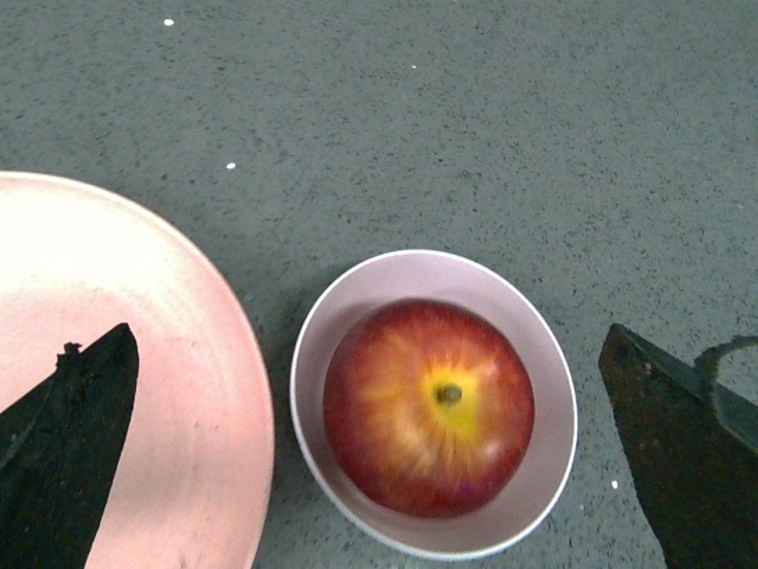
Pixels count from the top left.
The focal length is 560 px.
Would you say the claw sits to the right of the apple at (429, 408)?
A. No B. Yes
A
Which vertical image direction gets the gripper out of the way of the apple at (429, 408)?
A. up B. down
A
